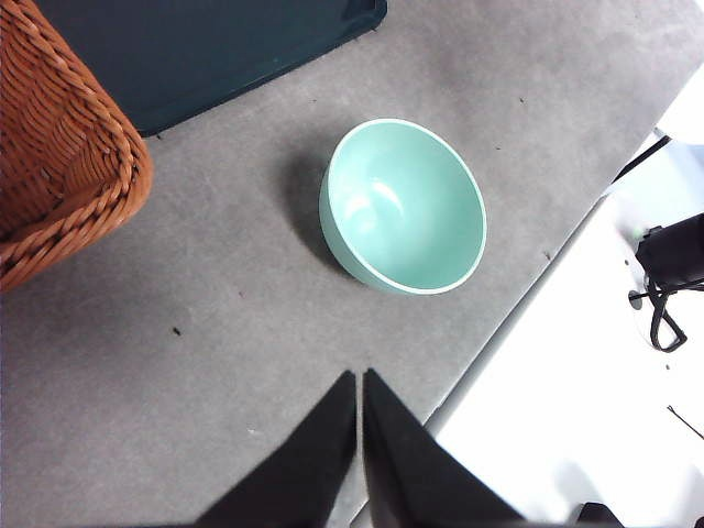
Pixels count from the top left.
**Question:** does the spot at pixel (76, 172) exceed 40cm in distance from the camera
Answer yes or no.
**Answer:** no

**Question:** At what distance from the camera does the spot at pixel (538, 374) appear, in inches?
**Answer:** Its depth is about 15.9in.

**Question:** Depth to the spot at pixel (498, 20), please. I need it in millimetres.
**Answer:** It's about 517mm away.

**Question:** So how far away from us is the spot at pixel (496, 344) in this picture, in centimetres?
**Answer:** Roughly 39.7cm from the viewpoint.

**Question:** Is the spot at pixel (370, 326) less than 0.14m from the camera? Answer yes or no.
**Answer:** no

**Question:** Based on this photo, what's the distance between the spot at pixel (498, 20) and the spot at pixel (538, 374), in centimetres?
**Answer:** approx 35.9cm

